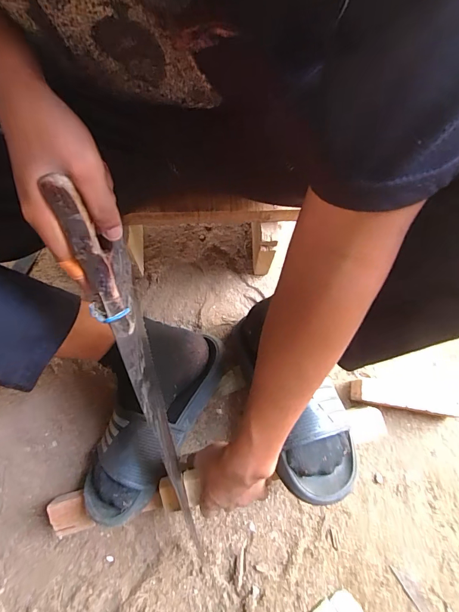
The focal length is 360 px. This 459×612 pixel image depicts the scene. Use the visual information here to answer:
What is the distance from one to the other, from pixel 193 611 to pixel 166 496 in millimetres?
189

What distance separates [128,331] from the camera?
0.315m

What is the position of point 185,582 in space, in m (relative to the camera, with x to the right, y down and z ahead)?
(-0.059, 0.372, 0.468)

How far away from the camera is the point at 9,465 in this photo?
0.501 m

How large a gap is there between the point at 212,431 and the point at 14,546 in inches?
12.52

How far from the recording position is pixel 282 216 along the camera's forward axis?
480mm

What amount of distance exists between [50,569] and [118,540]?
0.322 feet

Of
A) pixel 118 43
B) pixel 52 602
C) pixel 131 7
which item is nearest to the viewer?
pixel 131 7

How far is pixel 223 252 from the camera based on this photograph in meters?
0.598

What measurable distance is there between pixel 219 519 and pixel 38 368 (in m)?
0.320

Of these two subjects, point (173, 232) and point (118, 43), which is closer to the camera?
point (118, 43)

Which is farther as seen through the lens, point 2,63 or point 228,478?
point 228,478

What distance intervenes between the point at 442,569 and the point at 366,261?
50.9 cm

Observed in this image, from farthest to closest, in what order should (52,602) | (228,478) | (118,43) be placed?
1. (52,602)
2. (228,478)
3. (118,43)

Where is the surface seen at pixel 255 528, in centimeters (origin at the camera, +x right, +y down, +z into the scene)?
(3.6, 30.9, 48.8)

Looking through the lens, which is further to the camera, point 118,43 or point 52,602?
point 52,602

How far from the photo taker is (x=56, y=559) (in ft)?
1.551

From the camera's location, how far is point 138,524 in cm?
48.5

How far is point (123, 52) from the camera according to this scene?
0.241 metres

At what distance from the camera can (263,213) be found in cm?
47.5

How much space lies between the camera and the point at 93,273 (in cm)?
27.9

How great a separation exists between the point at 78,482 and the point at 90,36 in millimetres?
518

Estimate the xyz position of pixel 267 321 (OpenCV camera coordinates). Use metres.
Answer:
(0.031, 0.013, 0.292)
